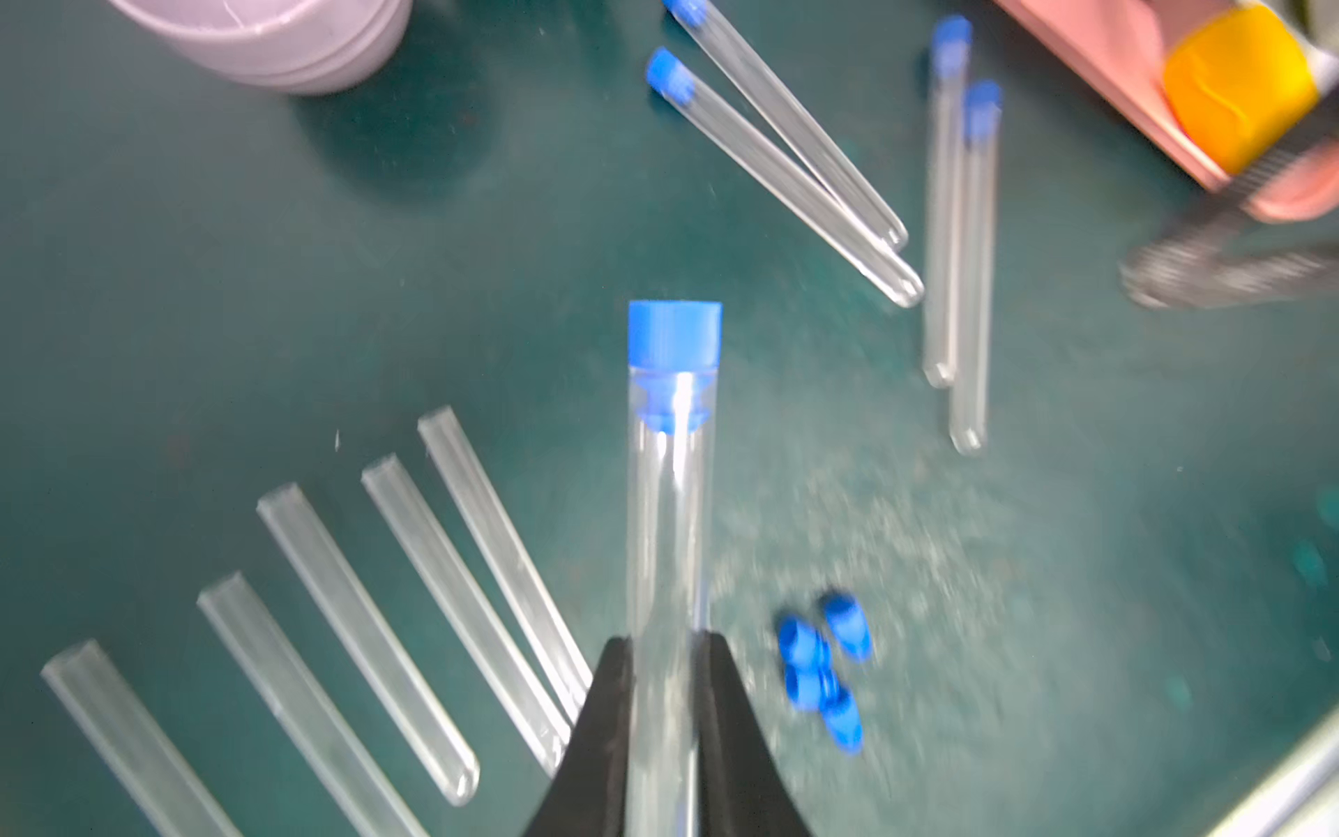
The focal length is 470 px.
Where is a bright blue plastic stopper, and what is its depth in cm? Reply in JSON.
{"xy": [811, 687], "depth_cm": 20.0}
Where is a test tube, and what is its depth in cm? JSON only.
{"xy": [718, 120], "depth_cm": 22.2}
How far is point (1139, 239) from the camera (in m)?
0.223
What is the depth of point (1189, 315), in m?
0.222
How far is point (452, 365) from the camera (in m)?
0.215
